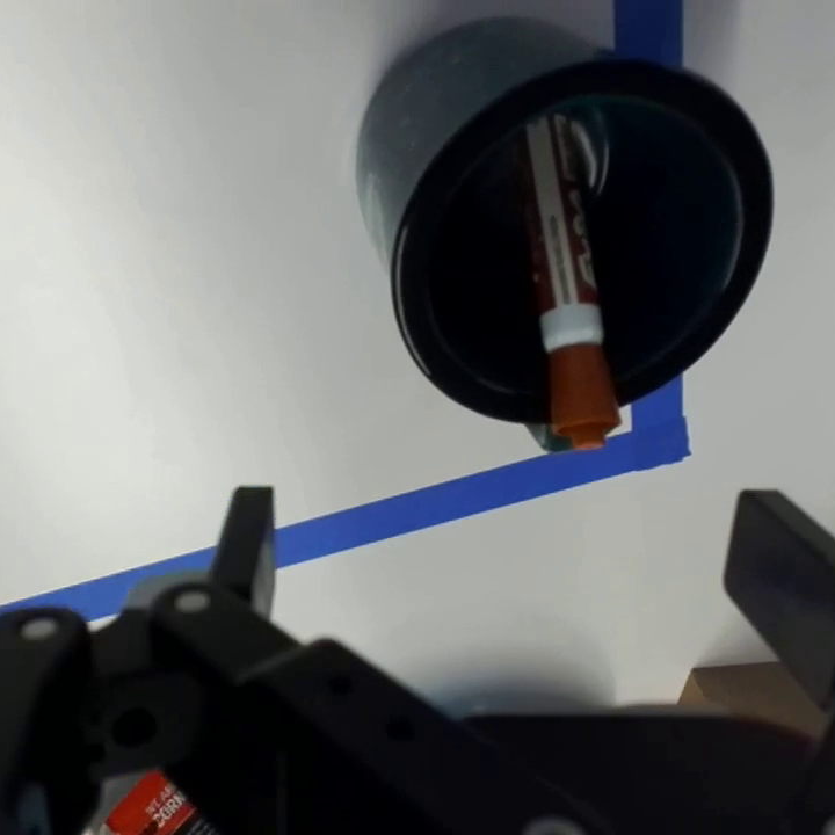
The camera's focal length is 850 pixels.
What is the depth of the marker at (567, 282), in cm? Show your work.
Actual span ≈ 1.6 cm
Endpoints: (536, 286), (594, 280)
Span in pixels = √((594 − 536)² + (286 − 280)²) = 58 px
Distance = focal length × actual span / span in pixels = 850 × 1.6 / 58 = 23.4 cm
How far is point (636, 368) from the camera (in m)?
0.245
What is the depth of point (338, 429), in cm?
35.9
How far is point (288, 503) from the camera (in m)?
0.377
